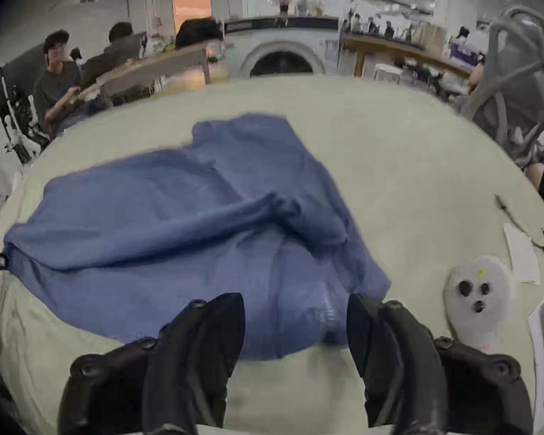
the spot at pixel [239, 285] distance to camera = 145 mm
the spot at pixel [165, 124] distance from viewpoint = 404 mm
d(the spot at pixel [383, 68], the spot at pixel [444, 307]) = 2302 mm
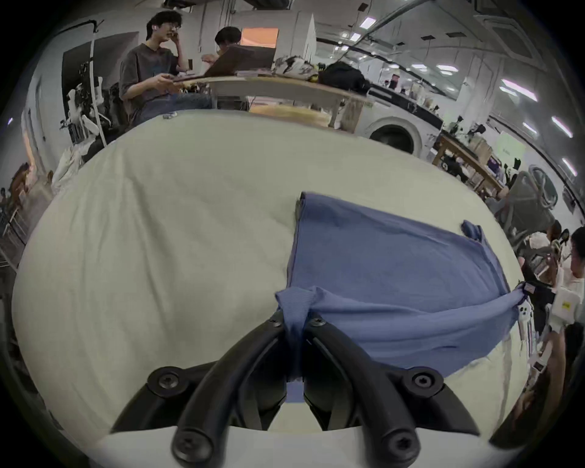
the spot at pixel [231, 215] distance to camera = 225 mm
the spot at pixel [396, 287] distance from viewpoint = 196 mm
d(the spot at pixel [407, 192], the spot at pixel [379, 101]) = 774 mm
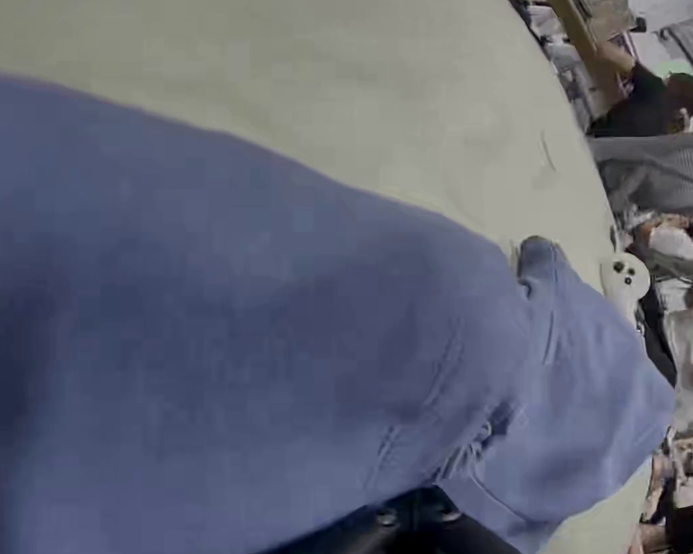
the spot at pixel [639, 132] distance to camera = 983 mm
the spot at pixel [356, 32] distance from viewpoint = 151 mm
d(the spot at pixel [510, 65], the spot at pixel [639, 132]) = 1032 mm
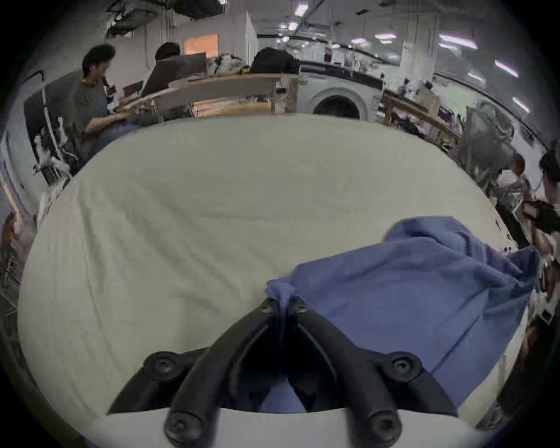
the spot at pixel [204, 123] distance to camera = 487 mm
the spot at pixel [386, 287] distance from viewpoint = 133 mm
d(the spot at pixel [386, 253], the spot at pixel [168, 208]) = 277 mm
